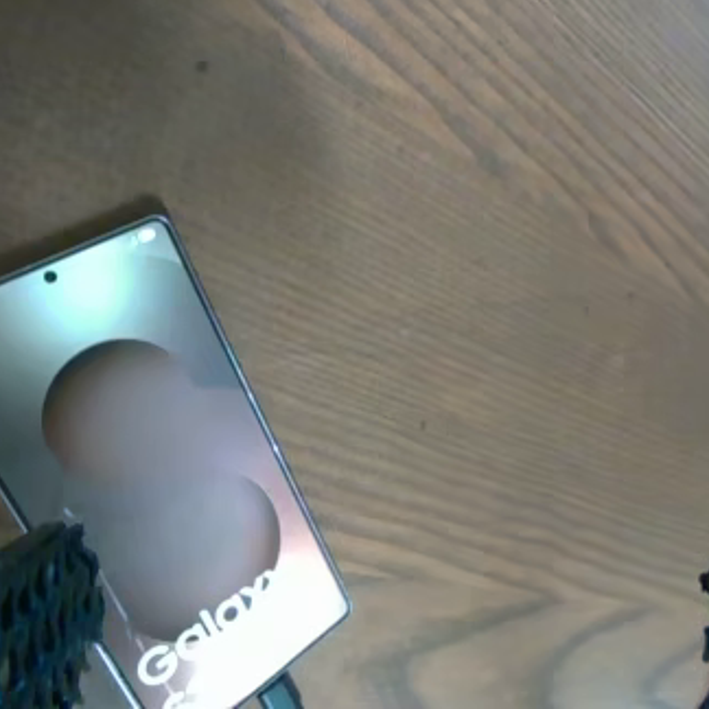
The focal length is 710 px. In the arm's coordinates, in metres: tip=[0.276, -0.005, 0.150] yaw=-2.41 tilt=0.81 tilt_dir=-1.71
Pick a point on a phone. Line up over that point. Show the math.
Phone: pixel (75, 357)
Going straight down, the gripper lands at: (99, 438)
Offset right in the picture ≈ -0.008 m
Offset up in the picture ≈ 0.024 m
Picture right, in the arm's axes = (cos(yaw), sin(yaw)) = (cos(-2.41), sin(-2.41)) = (-0.744, -0.668)
Picture up, in the arm's axes = (-sin(yaw), cos(yaw)) = (0.668, -0.744)
Move = offset right × picture right + offset up × picture up = -0.008 × (-0.744, -0.668) + 0.024 × (0.668, -0.744) = (0.022, -0.013) m
Target = tip + move = (0.276, -0.005) + (0.022, -0.013) = (0.298, -0.018) m
Length of the move = √(0.022² + (-0.013)²) = 0.026 m
Lined up before moving (within 0.02 m)? 0.026 ≥ 0.02, so no
